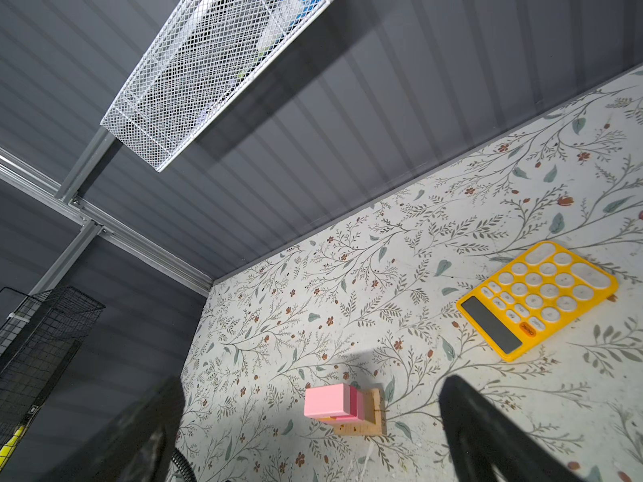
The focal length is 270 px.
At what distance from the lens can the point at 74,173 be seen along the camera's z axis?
616 mm

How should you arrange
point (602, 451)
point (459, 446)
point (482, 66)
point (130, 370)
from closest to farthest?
point (459, 446) → point (602, 451) → point (482, 66) → point (130, 370)

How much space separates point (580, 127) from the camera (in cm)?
41.2

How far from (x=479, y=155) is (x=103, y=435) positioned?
0.588 meters

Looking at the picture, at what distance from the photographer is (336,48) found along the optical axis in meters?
0.433

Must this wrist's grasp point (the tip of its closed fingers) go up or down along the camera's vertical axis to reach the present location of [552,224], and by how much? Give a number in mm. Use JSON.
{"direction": "up", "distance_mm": 70}

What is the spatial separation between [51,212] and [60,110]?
28.4cm

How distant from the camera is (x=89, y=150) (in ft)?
1.864

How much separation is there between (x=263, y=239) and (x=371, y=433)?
1.805ft

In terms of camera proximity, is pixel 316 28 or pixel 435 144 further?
pixel 435 144

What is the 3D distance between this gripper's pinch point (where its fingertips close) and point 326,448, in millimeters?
379

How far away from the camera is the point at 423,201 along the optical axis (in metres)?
0.527

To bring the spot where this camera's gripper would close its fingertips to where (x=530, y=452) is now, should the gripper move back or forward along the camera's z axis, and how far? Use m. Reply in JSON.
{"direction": "back", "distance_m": 0.032}

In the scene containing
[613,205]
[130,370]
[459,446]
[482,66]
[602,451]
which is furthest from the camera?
[130,370]

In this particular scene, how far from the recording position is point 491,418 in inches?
2.89

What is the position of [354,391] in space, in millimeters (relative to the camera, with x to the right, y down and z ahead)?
(41, 177, 344)

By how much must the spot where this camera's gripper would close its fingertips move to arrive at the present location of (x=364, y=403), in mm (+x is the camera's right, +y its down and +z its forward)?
(59, 147, 259)

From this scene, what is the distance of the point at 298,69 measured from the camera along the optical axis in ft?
1.502

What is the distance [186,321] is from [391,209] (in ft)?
2.420

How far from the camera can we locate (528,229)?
1.258 feet

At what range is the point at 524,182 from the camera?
42.3 centimetres

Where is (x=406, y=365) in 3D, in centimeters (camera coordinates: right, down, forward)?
(11.9, 16.4, 38.8)

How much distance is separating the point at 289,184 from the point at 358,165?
0.169 meters

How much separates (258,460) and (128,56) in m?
0.687

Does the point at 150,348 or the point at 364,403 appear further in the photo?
the point at 150,348

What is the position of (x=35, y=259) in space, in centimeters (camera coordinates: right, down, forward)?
(-68.7, 4.2, 62.5)

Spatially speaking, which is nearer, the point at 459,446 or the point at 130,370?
the point at 459,446
